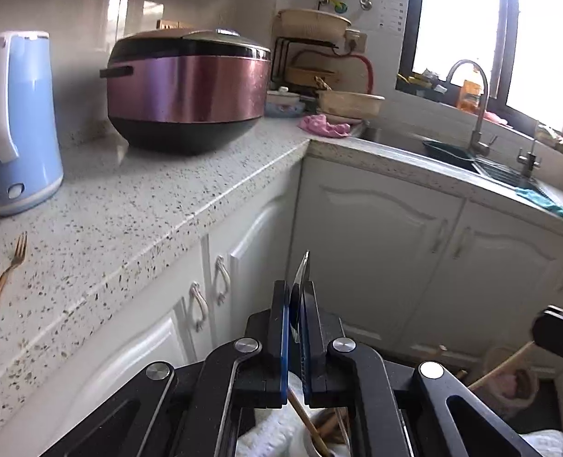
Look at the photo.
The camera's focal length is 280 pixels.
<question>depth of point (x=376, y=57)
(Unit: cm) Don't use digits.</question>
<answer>one hundred one centimetres</answer>
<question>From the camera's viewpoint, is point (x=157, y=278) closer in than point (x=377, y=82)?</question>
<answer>yes</answer>
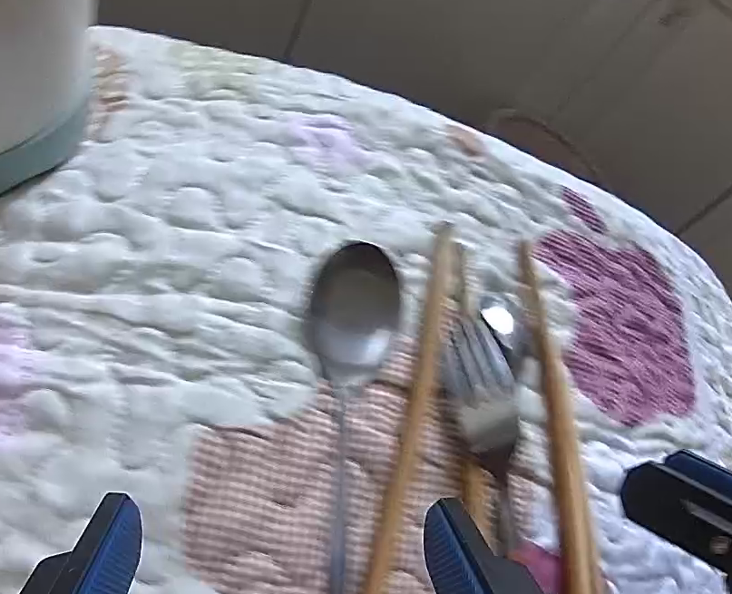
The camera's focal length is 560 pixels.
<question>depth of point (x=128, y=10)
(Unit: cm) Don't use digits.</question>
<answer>seventy-three centimetres</answer>
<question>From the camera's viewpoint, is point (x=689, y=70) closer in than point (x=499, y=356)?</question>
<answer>no</answer>
